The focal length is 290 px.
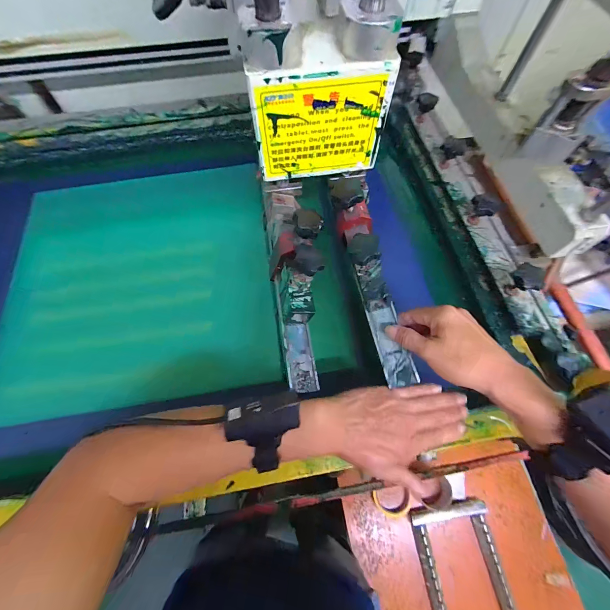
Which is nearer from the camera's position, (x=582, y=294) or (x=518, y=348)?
(x=518, y=348)

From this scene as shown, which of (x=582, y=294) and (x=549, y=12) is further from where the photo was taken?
(x=582, y=294)

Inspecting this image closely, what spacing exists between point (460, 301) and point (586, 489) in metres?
0.336

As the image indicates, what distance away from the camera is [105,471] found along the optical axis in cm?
24.8

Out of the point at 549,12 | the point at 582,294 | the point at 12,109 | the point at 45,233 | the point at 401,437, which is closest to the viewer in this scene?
the point at 401,437

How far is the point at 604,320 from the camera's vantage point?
52.40 inches

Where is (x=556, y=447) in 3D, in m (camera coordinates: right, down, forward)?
(0.211, 0.119, 0.241)

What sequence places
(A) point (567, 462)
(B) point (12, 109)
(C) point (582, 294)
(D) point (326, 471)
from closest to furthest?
(A) point (567, 462) → (D) point (326, 471) → (B) point (12, 109) → (C) point (582, 294)

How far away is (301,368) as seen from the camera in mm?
353

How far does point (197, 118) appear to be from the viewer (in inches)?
28.17

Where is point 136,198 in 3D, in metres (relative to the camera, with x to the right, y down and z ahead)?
(-0.424, -0.267, 0.722)

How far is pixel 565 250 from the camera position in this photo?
1.529ft

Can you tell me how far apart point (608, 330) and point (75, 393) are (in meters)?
2.007

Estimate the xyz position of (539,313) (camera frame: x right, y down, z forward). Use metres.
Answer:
(0.385, 0.014, 0.472)

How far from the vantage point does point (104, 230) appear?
677 mm

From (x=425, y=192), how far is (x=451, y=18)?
38.0 centimetres

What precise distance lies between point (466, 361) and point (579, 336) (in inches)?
16.62

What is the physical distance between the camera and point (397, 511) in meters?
0.683

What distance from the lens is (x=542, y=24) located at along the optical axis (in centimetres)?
46.8

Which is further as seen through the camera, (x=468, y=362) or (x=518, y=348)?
(x=518, y=348)

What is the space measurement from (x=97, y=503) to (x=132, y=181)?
742mm

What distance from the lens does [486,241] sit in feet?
1.711

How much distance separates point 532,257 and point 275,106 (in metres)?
0.525
